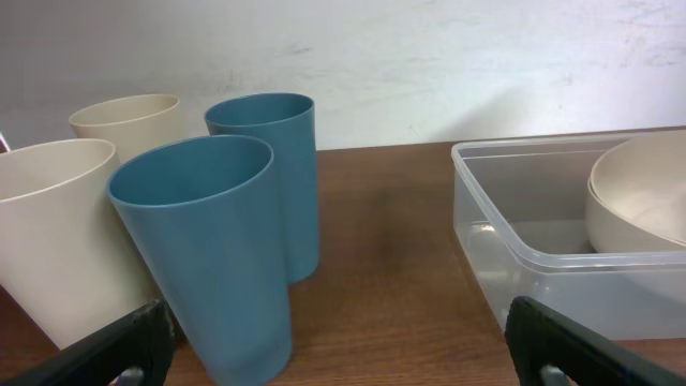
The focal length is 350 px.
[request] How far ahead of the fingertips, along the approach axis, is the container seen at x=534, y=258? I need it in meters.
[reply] 0.11
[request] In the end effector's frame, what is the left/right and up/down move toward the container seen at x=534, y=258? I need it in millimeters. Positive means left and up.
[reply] -122, -62
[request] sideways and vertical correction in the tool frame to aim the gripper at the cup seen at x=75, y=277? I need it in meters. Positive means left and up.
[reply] 0.18, -0.08
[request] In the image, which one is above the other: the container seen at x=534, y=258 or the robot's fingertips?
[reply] the container seen at x=534, y=258
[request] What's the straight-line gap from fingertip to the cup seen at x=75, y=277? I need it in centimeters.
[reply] 22
